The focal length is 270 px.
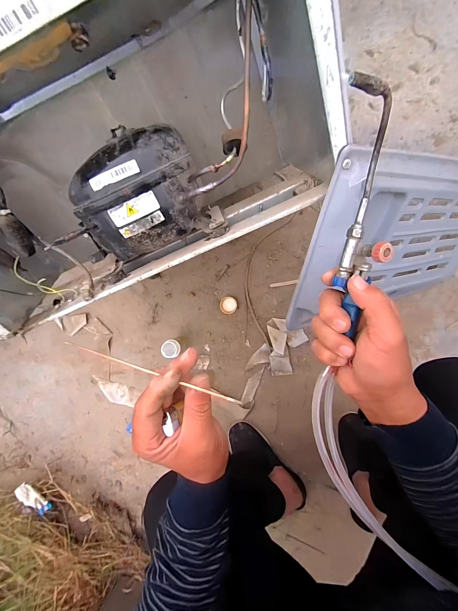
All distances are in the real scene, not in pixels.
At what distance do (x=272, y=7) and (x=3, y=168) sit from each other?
0.415 m

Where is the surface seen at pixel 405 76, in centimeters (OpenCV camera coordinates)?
(48.5, -62.8, 74.6)

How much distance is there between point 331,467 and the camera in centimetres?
30.8

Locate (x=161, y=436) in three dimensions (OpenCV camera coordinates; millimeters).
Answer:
(-62, 119, 248)

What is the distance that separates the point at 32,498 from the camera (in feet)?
2.651

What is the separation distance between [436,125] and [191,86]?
733 mm

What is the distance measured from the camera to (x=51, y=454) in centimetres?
87.9

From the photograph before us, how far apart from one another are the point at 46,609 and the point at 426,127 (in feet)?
5.566

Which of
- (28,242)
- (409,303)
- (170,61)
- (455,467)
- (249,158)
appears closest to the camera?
(455,467)

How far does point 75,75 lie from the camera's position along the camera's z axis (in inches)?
14.07

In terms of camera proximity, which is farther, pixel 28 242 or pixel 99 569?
pixel 99 569

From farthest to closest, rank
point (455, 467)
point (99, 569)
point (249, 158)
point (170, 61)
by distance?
point (99, 569)
point (249, 158)
point (170, 61)
point (455, 467)

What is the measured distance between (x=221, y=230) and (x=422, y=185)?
1.016ft

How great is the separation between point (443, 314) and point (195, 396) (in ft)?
2.578

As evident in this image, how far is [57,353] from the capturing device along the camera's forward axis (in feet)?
2.798

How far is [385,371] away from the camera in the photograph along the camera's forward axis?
0.239 meters

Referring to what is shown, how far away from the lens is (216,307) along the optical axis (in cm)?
80.7

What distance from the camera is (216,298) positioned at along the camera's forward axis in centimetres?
80.6

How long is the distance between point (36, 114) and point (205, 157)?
0.241 metres

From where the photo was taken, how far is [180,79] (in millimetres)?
383

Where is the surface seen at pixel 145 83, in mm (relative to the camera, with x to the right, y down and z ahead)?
(-117, -309, 378)

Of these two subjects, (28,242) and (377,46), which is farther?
(377,46)

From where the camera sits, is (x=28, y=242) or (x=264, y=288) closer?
(x=28, y=242)
